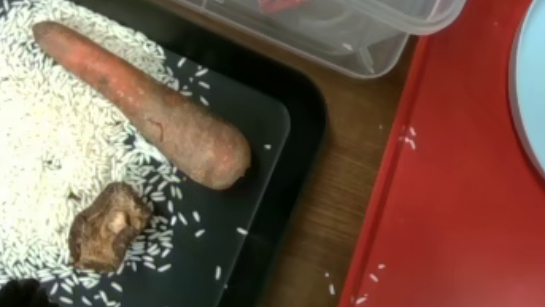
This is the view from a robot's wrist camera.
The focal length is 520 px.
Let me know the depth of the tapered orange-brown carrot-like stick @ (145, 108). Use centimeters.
roughly 25.8 cm
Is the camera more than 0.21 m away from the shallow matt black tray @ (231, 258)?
yes
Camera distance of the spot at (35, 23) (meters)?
roughly 0.274 m
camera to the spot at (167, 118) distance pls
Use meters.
roughly 0.258 m
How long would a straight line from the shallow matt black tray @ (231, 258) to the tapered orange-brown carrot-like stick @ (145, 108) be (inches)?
roughly 3.8 in
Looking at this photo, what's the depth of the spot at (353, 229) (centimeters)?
roughly 30.7 cm
